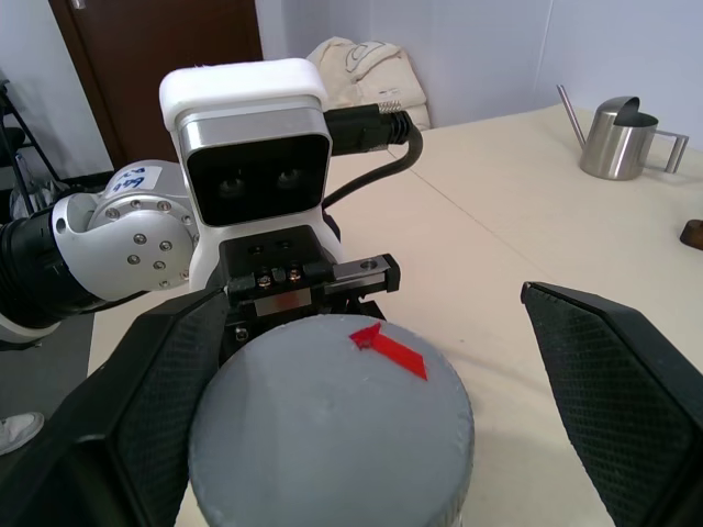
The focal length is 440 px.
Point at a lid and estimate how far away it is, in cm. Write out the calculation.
Position in the image: (315, 433)
Opposite edges: (194, 421), (472, 421)
Size in the image = 472 − 194 = 278 px
True size ≈ 4.8 cm
Distance = focal length × true size ÷ size in the image = 440 × 4.8 ÷ 278 = 7.6 cm
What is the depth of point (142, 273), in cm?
21.6
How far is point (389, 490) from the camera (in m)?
0.064
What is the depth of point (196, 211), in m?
0.145
